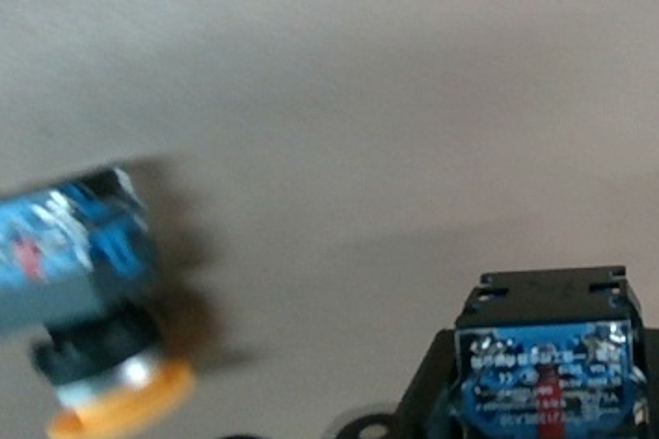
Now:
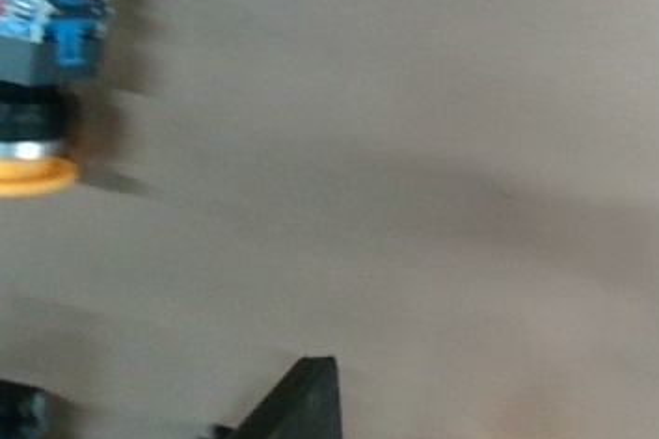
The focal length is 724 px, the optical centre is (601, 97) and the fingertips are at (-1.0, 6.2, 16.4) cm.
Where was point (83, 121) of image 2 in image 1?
[170, 316]
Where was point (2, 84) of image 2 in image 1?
[78, 319]
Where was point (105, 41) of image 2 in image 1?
[150, 233]
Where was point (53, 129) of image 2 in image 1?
[145, 337]
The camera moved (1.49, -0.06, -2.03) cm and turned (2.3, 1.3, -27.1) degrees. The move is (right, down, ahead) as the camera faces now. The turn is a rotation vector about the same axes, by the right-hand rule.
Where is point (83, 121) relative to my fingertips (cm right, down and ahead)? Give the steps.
Match in image 1: (170, 316)
Lens distortion: small
Without the rotation = (170, 316) rotated by (-2.3, -1.3, 27.1) degrees = (84, 120)
Parallax in x = 84 − 83 = 1 px, too small to triangulate
Depth ≈ 25.8 cm
Right of the camera ≈ -18.7 cm
Down from the camera ≈ 0.9 cm
From the fingertips = (right, down, depth) − fingertips = (-18.7, 0.9, 25.8) − (-1.0, 6.2, 16.4) = (-17.7, -5.3, 9.4) cm
Between the fingers? no
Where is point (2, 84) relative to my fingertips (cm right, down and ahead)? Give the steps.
Match in image 1: (78, 319)
Lens distortion: small
Without the rotation = (78, 319) rotated by (-2.3, -1.3, 27.1) degrees = (-2, 80)
Parallax in x = -2 − 2 = -4 px, too small to triangulate
Depth ≈ 23.0 cm
Right of the camera ≈ -19.3 cm
Down from the camera ≈ -0.4 cm
From the fingertips = (right, down, depth) − fingertips = (-19.3, -0.4, 23.0) − (-1.0, 6.2, 16.4) = (-18.3, -6.6, 6.6) cm
Between the fingers? no
